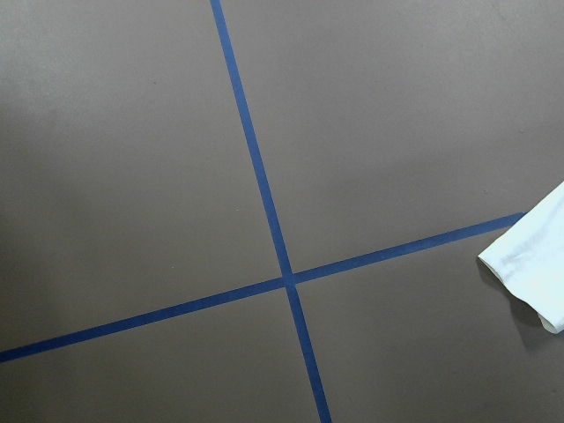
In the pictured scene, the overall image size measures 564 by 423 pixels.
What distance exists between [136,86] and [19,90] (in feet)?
0.411

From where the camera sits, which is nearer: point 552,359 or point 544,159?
point 552,359

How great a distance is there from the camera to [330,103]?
0.414 metres

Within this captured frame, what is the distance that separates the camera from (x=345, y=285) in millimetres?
390

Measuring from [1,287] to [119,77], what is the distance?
0.242 m

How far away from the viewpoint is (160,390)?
0.384m

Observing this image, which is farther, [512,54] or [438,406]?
[512,54]

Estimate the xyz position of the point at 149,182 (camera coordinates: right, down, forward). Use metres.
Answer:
(-0.133, -0.031, 0.411)

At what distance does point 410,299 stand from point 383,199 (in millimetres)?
97

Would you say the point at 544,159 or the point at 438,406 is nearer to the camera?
the point at 438,406

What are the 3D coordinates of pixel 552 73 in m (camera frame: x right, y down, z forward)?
(0.270, -0.140, 0.408)

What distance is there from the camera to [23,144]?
0.422 m

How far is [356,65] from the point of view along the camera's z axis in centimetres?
41.8

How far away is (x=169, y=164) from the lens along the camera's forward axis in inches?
16.25

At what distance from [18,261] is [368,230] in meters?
0.347

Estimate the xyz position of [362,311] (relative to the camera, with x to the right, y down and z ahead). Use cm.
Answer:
(7.5, 9.2, 38.6)

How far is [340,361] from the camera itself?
1.250 ft

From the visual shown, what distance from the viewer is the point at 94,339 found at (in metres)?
0.393

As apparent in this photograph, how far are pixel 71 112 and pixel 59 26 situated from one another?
98mm

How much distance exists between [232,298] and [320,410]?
130 mm

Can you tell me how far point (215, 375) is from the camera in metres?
0.384
